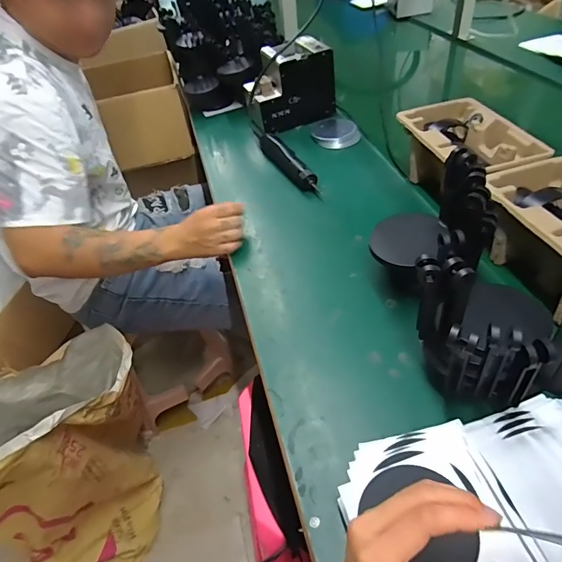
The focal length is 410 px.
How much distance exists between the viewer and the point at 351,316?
0.56m

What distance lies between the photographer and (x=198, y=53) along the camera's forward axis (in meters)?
1.05

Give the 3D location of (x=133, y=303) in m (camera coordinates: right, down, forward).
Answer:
(-0.312, 0.047, 0.866)

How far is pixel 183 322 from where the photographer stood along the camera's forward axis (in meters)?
0.91

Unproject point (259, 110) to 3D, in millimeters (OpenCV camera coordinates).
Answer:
(-47, -376, 903)

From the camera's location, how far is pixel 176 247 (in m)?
0.66

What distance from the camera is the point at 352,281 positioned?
60.1 centimetres

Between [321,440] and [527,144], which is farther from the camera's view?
[527,144]

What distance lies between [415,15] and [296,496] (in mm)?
1594

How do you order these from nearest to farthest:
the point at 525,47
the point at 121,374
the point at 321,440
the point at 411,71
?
the point at 321,440 → the point at 121,374 → the point at 525,47 → the point at 411,71

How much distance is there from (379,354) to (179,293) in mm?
497

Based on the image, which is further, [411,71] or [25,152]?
[411,71]

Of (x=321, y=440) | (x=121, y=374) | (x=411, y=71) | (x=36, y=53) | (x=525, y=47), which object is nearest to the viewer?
(x=321, y=440)

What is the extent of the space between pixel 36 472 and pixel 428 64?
172.7 cm

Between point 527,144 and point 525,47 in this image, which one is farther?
point 525,47

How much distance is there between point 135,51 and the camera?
134.8 centimetres

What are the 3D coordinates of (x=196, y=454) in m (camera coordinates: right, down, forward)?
(-0.241, 0.498, 1.174)

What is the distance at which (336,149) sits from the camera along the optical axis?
2.867ft

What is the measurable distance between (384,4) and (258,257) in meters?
1.42

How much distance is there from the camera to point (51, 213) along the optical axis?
63.8cm

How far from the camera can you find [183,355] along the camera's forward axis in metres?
1.42

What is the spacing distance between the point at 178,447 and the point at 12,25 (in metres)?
1.06

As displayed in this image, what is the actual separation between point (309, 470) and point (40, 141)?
1.971 ft
